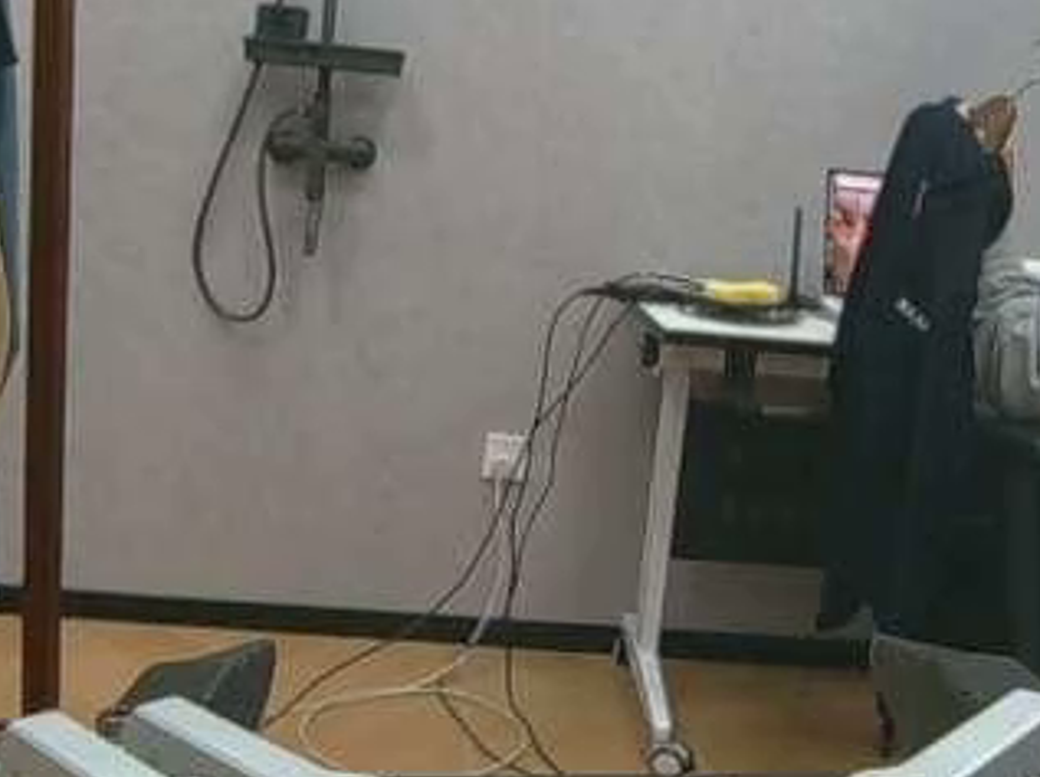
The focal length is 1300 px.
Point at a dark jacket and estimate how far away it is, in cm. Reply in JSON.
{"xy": [903, 349], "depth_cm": 163.7}
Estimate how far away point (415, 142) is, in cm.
239.5
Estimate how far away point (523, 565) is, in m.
2.553
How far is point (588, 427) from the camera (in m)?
2.510
